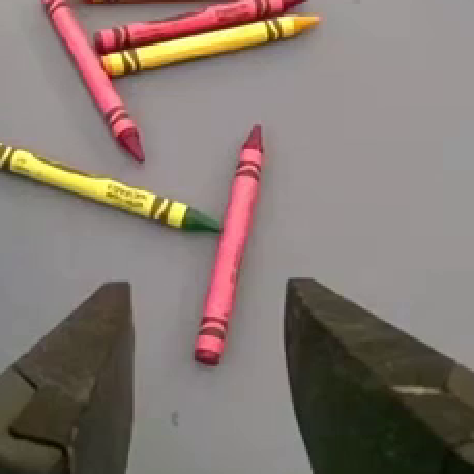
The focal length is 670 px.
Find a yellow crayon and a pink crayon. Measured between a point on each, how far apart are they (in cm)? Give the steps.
Yellow crayon: pixel (265, 32), depth ≈ 27.1 cm
Pink crayon: pixel (239, 218), depth ≈ 23.4 cm
Difference across the image ≈ 7.6 cm
Depth difference = 27.1 - 23.4 = 3.7 cm
Total distance = √(difference across the image² + depth difference²) = √(7.6² + 3.7²) = 8.5 cm
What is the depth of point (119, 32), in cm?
27.0
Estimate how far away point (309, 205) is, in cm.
24.3
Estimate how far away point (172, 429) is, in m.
0.209
